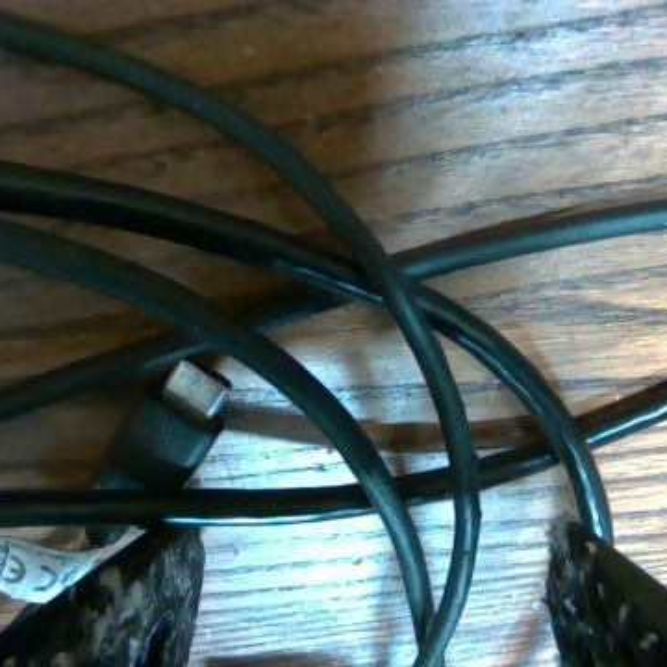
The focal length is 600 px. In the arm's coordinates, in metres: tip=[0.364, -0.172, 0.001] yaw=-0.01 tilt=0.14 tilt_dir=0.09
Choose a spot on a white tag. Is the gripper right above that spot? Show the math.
White tag: pixel (30, 571)
Where the gripper would land: (377, 548)
Gap right in the picture ≈ -0.050 m
Gap up in the picture ≈ 0.003 m
Picture right, in the arm's axes = (cos(yaw), sin(yaw)) = (cos(-0.01), sin(-0.01)) = (1.000, -0.010)
Picture up, in the arm's axes = (-sin(yaw), cos(yaw)) = (0.010, 1.000)
Move = gap right × picture right + gap up × picture up = -0.050 × (1.000, -0.010) + 0.003 × (0.010, 1.000) = (-0.050, 0.004) m
New position = tip + move = (0.364, -0.172) + (-0.050, 0.004) = (0.314, -0.168) m
Length of the move = √((-0.050)² + 0.004²) = 0.050 m
Lined up (within 0.02 m)? 0.050 ≥ 0.02, so no
